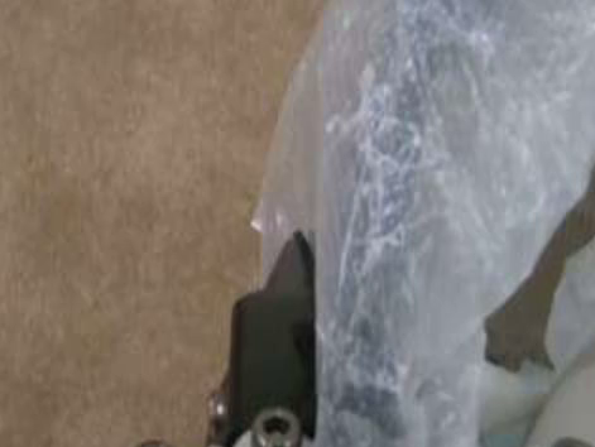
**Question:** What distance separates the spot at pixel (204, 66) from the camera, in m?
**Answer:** 0.715m

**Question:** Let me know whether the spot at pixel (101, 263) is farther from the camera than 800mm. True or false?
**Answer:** False

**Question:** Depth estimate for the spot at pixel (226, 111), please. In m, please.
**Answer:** 0.682m

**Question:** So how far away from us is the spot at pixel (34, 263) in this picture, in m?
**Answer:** 0.525m

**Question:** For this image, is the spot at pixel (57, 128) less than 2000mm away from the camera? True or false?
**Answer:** True

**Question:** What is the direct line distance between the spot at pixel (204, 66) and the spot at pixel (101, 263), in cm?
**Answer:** 24.6cm

